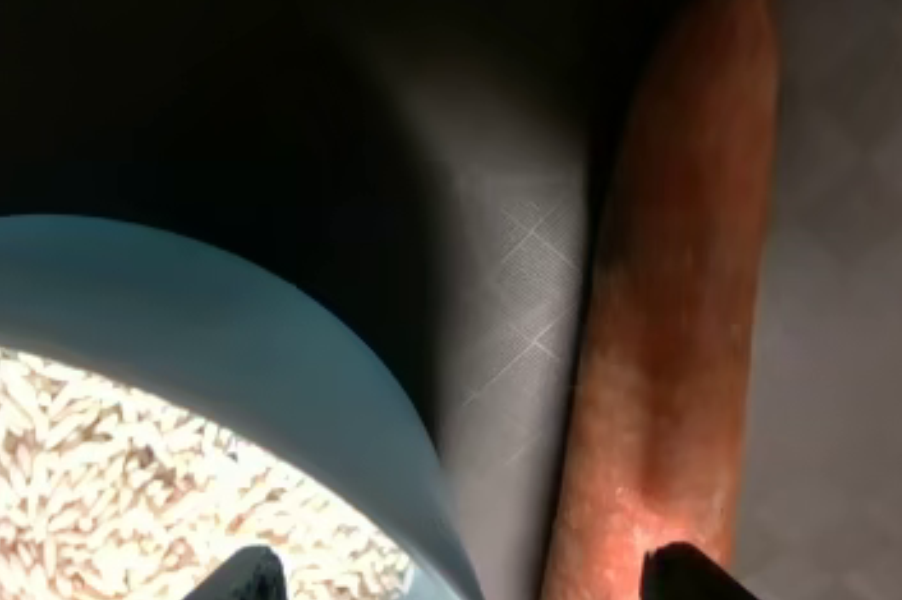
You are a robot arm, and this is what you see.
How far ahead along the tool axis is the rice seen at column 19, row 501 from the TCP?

22 mm

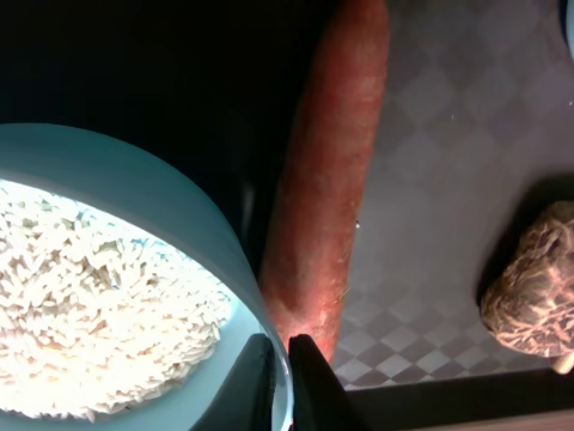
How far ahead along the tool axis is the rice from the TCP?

16 mm

